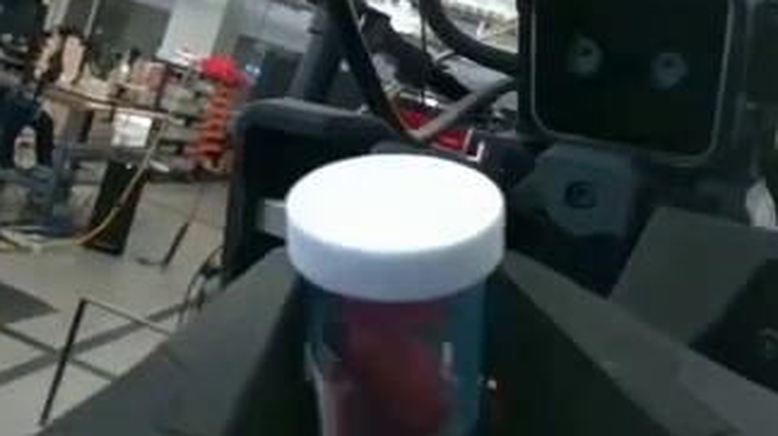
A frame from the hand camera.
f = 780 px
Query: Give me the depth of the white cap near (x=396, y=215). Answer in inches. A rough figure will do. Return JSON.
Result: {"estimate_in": 4}
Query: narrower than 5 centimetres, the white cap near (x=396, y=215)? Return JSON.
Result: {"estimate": true}
